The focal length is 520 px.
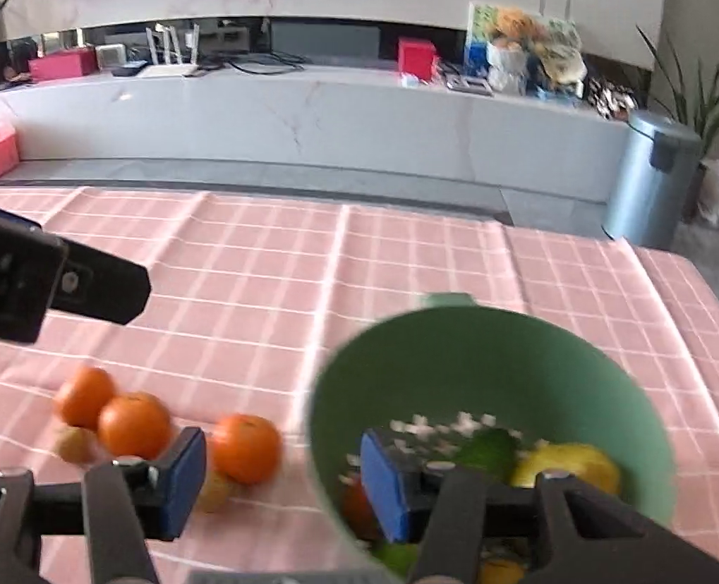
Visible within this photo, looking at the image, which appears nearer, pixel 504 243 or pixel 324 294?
pixel 324 294

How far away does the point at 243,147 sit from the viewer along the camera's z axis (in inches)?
68.71

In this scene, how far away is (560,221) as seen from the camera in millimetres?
1591

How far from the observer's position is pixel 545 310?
467mm

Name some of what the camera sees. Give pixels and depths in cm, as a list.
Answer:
- green colander (519,362): 32.3 cm

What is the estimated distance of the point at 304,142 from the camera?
67.83 inches

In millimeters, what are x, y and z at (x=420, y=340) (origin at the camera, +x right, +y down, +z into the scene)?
(37, 29, 317)

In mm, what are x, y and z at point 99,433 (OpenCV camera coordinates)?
(-164, 90, 299)

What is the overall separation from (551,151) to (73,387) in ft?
5.558

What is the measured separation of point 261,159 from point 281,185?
200 mm

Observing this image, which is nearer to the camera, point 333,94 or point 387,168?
point 333,94

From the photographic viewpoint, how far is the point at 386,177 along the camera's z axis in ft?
5.711

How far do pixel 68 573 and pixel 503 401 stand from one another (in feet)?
0.934

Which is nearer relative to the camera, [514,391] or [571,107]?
[514,391]

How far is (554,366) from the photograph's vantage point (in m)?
0.313

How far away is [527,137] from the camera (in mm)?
1652

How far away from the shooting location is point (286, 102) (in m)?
1.648

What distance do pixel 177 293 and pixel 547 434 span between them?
12.62 inches
